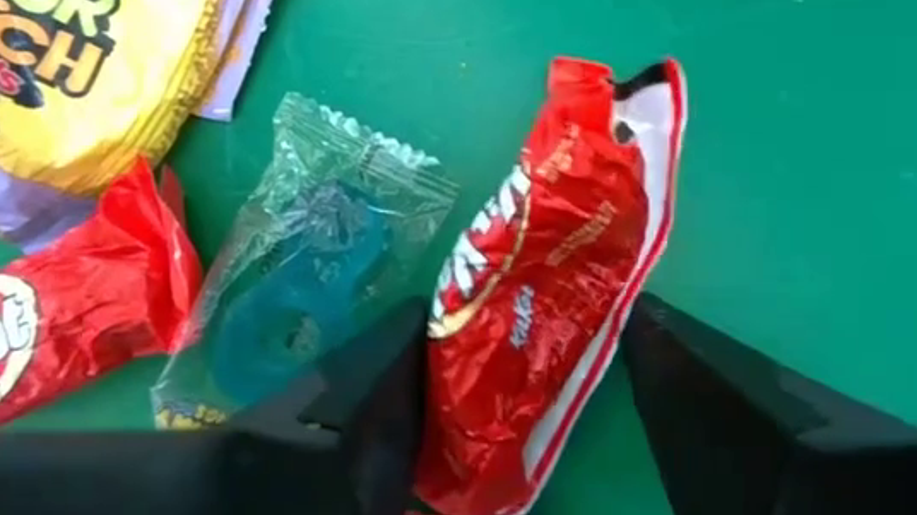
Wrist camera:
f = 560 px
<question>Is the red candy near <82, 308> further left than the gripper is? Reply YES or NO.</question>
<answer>YES.</answer>
